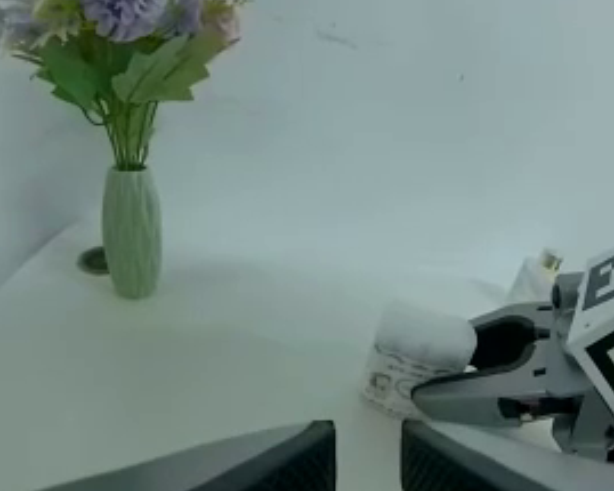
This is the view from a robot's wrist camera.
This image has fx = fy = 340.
[request] farther from camera: pixel <124, 473> than pixel <409, 101>? Write 1 for yes and 0 for no.
[reply] 0
[request] Checking: how far is pixel <528, 261> from pixel <144, 71>? A rough figure will do. Write numbers in words.
[reply] forty-eight centimetres
[request] Is it pixel <532, 425> or pixel <364, 71> that's farther from the camera?
[reply] pixel <364, 71>
[request] Of pixel <144, 71> and pixel <528, 261>, which one is farther from the camera?
[reply] pixel <528, 261>
